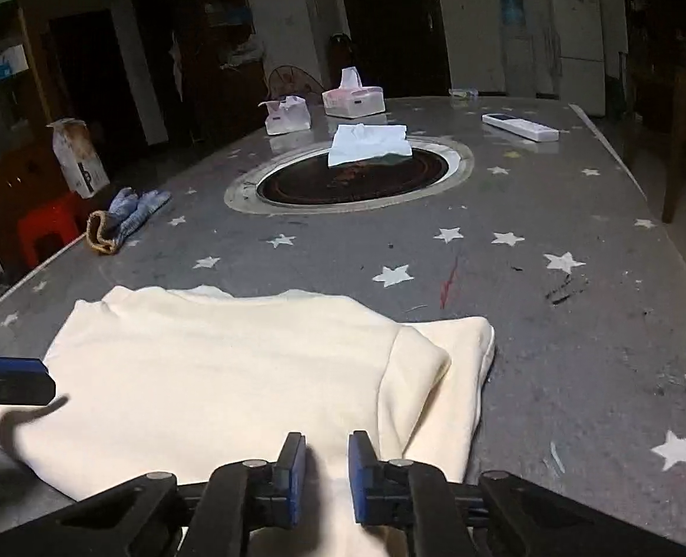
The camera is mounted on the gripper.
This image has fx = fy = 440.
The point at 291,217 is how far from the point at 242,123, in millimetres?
roughly 3823 millimetres
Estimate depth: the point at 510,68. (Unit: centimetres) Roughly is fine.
roughly 404 centimetres
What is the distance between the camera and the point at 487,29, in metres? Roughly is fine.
roughly 3.98 metres
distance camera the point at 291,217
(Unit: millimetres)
roughly 424 millimetres
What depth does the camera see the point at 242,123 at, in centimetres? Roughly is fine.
roughly 387 centimetres
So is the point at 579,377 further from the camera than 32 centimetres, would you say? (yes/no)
no
